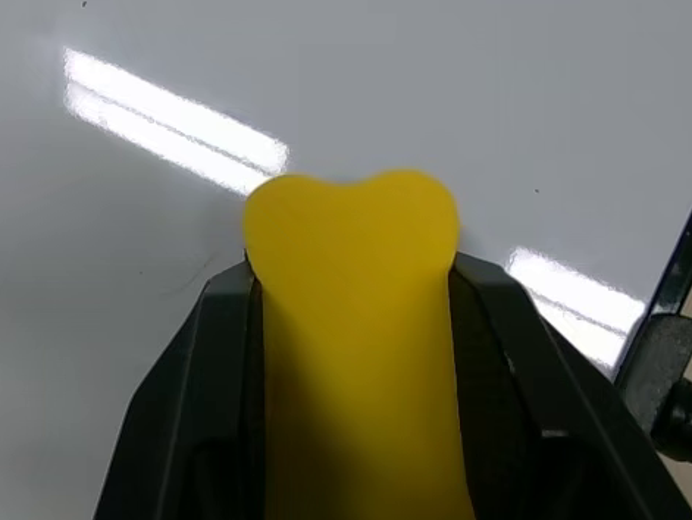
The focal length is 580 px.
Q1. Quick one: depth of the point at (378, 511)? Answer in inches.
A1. 3 inches

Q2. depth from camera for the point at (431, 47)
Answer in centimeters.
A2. 12 centimeters

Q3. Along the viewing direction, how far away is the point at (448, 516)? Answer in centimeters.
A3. 8 centimeters

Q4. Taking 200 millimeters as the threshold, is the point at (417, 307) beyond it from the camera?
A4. No

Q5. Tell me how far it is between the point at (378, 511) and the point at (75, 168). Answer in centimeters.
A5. 9 centimeters

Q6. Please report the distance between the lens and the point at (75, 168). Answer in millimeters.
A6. 115 millimeters

